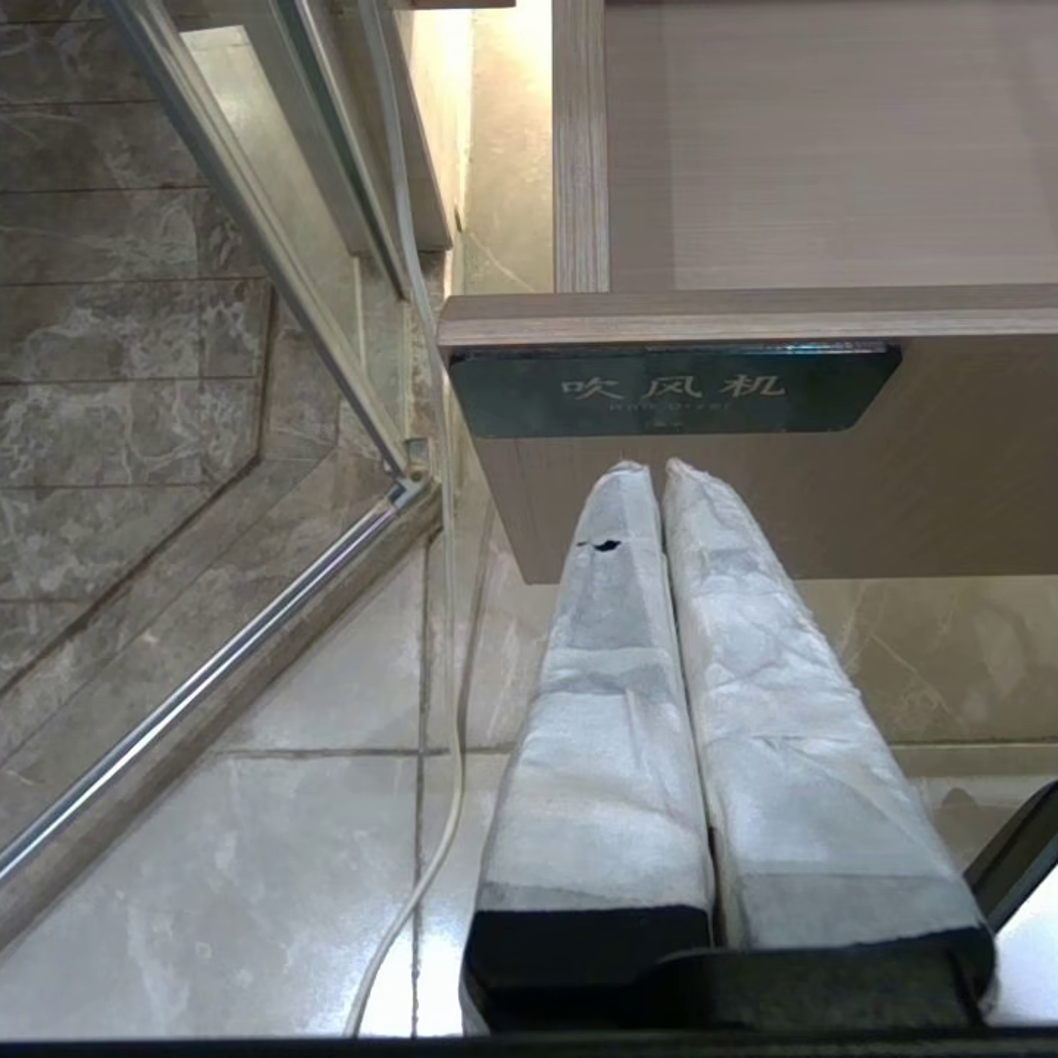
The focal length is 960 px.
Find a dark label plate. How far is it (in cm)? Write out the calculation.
Position in the image: (789, 387)
Opposite edges: (458, 393), (882, 385)
Size in the image = √((882 − 458)² + (393 − 385)²) = 424 px
Real size ≈ 9.7 cm
Distance = focal length × real size ÷ size in the image = 960 × 9.7 ÷ 424 = 22.0 cm
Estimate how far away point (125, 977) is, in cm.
54.7
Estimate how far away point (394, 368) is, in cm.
61.3
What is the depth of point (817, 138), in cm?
42.3
